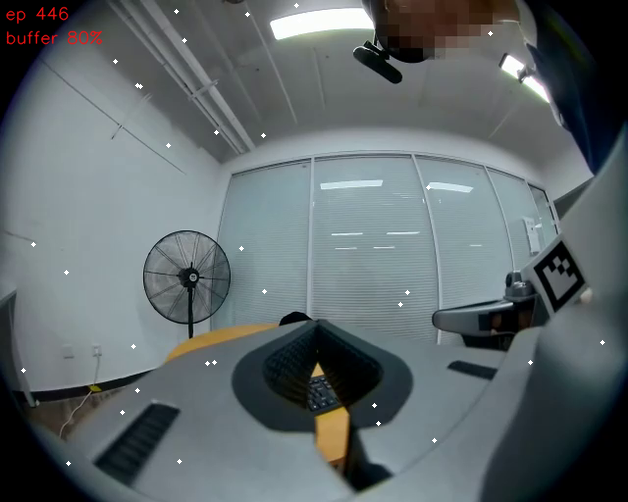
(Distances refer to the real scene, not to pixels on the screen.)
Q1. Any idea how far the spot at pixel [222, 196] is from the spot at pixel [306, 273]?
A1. Approximately 1.43 m.

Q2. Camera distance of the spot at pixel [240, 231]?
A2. Approximately 1.45 m.

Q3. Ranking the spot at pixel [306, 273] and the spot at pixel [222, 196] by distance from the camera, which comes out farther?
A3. The spot at pixel [222, 196].

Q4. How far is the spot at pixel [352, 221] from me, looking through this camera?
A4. Approximately 1.25 m.

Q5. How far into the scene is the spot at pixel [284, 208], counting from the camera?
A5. Approximately 1.41 m.

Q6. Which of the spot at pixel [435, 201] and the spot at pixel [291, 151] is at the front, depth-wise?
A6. The spot at pixel [435, 201].

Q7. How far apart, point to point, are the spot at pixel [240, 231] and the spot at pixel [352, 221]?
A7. Approximately 1.12 m.

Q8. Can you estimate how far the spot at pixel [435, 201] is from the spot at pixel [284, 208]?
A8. Approximately 1.46 m.

